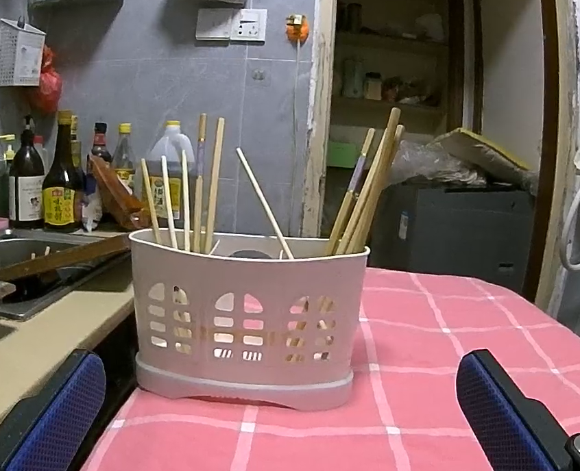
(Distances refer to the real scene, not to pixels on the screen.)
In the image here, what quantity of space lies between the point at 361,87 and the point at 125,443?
222.6 centimetres

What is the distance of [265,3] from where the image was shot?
3.024 ft

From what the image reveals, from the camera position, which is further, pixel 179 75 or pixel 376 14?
pixel 376 14

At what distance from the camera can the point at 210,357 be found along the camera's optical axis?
308 millimetres

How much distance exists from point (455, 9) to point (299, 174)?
5.768 ft

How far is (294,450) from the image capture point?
0.857ft

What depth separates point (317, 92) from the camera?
0.971 meters

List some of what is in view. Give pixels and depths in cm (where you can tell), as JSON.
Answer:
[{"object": "white slotted utensil holder", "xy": [251, 320], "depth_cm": 30.4}, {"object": "sink", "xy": [35, 257]}]

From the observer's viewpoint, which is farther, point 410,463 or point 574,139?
point 574,139

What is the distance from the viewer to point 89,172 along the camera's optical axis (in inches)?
33.48

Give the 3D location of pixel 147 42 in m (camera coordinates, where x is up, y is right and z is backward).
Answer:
(0.489, -0.357, -0.943)

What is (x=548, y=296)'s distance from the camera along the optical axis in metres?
1.047

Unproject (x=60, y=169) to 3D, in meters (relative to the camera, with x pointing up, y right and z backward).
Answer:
(0.144, -0.496, -0.809)

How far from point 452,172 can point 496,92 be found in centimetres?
68.5

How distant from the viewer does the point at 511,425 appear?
7.6 cm

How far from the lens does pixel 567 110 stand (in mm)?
954

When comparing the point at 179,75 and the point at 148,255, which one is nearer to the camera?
the point at 148,255

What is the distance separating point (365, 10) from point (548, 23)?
4.404 ft
